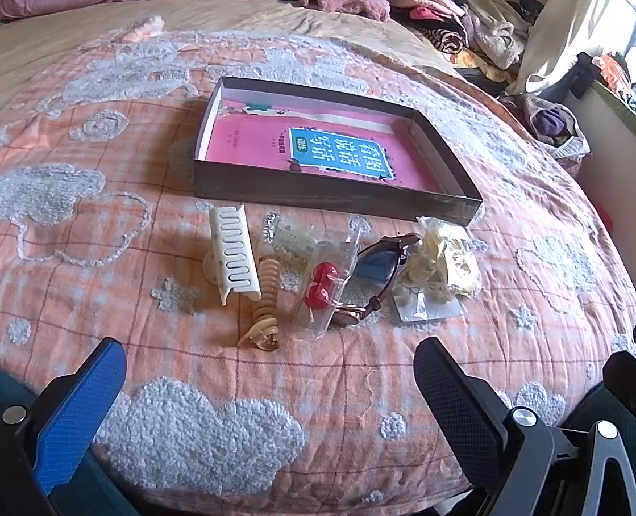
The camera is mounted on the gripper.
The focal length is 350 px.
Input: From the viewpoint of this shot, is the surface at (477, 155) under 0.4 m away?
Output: no
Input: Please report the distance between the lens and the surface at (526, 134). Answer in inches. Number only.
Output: 26.8
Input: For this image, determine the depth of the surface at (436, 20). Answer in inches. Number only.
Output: 55.1
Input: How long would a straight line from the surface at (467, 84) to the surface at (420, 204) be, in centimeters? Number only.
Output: 66.3
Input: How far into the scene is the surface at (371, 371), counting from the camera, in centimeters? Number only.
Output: 24.7
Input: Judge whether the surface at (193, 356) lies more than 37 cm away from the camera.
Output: no
